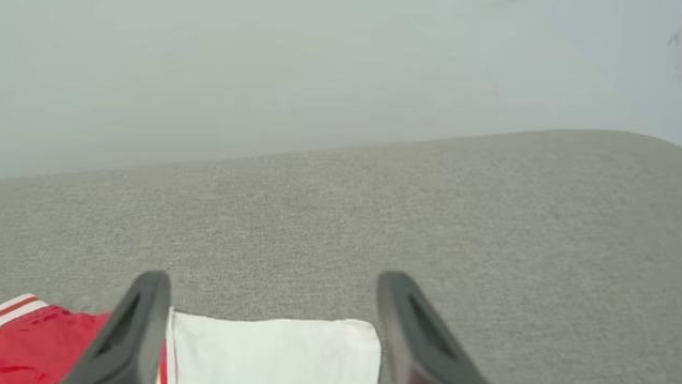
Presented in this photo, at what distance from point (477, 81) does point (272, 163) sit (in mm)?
290

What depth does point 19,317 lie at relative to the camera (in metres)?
0.27

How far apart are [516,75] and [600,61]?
9.3 centimetres

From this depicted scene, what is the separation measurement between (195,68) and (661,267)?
1.558 feet

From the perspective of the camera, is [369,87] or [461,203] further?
[369,87]

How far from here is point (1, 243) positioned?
1.185 feet

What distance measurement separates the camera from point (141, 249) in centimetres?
35.0

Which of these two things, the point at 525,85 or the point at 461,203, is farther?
the point at 525,85

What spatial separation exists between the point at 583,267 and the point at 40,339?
0.32m

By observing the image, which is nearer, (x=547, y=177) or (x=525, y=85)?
(x=547, y=177)

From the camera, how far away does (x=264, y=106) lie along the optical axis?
0.62m

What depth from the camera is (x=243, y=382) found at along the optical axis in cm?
25.5

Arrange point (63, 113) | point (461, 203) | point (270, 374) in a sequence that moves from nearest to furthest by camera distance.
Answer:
point (270, 374), point (461, 203), point (63, 113)

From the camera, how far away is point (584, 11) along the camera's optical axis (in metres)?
0.62

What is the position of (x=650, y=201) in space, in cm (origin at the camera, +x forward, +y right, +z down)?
(40.5, 21.9, 0.8)

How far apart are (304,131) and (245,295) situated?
1.188 feet

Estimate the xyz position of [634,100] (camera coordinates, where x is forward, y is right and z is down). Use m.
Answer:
(0.681, 0.342, -0.106)

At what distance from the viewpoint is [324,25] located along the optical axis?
58.7 centimetres

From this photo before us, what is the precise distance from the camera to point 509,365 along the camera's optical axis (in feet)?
0.90

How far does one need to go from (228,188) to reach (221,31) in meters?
0.23

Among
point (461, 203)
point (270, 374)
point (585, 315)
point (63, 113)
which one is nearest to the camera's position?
point (270, 374)

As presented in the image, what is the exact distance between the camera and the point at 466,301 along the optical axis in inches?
12.20

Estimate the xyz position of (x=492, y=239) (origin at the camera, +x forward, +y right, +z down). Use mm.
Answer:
(359, 98, 31)
